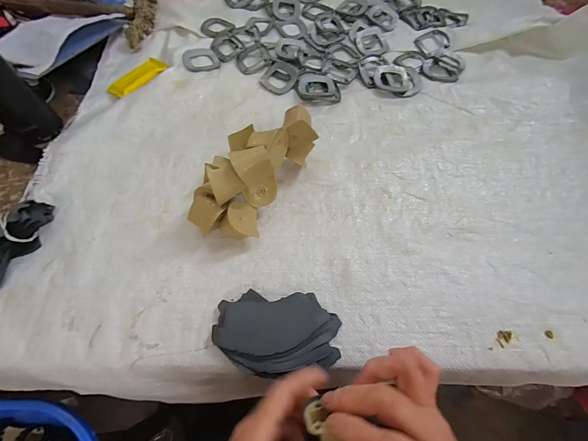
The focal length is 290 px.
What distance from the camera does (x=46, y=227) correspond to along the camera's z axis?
0.376 meters

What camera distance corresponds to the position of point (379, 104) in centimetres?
48.7

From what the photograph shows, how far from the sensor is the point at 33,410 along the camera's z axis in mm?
372

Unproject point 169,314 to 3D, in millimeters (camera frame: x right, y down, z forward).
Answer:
(-142, 107, 327)

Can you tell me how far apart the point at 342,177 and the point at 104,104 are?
41.2 cm

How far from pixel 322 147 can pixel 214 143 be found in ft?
0.556

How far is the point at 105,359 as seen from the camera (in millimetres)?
304

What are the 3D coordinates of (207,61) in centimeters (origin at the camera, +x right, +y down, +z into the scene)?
(-15.9, -29.4, 53.0)

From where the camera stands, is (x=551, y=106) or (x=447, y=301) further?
(x=551, y=106)

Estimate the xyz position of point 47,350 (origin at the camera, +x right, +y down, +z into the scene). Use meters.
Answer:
(-0.262, 0.139, 0.305)

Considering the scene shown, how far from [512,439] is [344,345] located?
37.01 inches

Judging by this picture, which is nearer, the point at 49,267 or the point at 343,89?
the point at 49,267

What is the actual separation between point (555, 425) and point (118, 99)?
4.535 ft

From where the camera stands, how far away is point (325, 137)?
45.5cm

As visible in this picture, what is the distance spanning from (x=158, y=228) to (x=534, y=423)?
1168 mm

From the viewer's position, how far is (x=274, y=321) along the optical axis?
12.23 inches

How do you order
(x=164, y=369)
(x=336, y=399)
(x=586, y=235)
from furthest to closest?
(x=586, y=235) → (x=164, y=369) → (x=336, y=399)

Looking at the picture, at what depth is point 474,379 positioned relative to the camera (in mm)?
325

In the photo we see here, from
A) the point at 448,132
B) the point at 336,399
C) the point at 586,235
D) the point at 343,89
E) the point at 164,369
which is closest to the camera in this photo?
the point at 336,399

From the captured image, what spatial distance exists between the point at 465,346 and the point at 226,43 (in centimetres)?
62.6

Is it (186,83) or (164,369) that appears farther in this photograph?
(186,83)

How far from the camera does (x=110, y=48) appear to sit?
21.17 inches

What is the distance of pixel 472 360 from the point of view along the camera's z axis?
0.311 m
